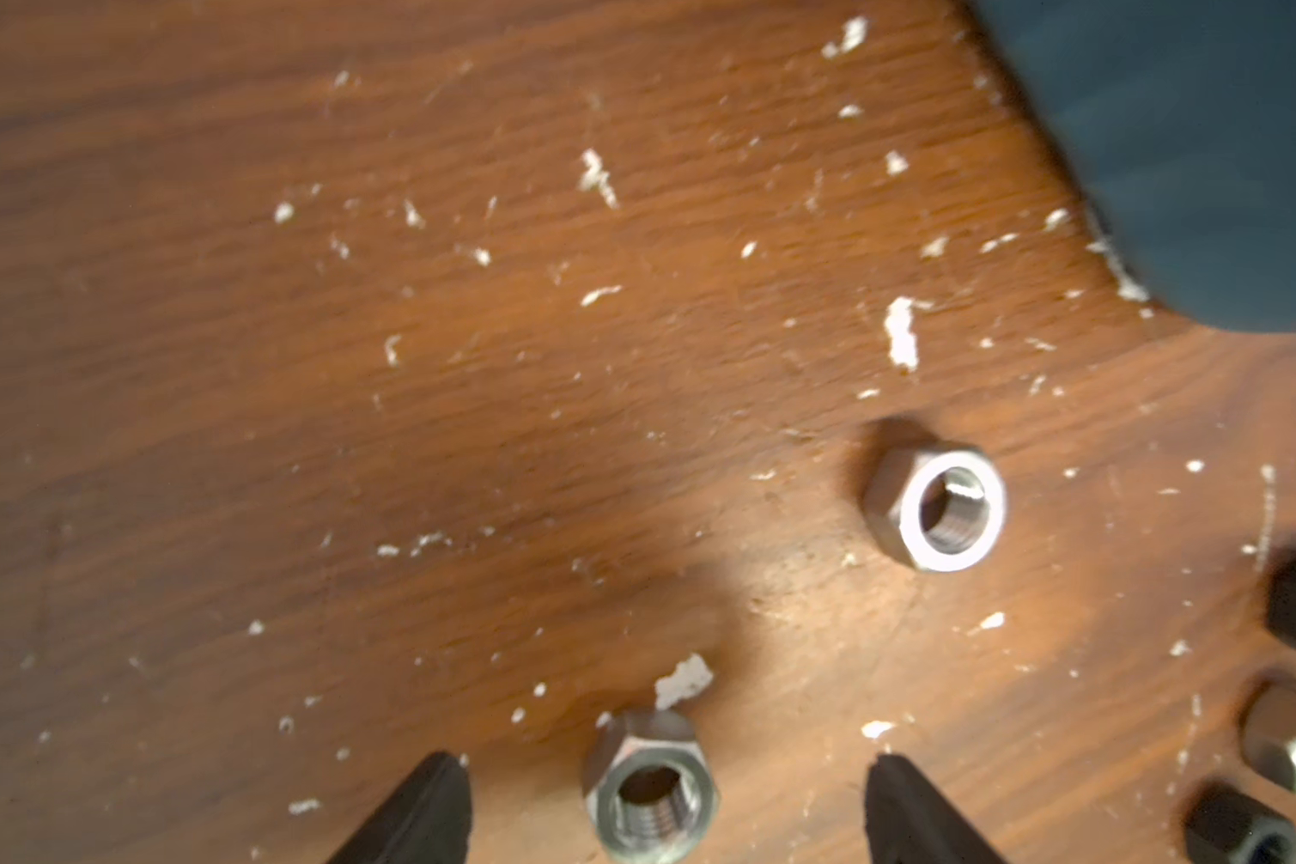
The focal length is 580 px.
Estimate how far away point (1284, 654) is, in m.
0.155
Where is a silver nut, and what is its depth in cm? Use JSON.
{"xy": [936, 498], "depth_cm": 12.6}
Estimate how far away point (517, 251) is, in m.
0.106
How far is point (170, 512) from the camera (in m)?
0.098
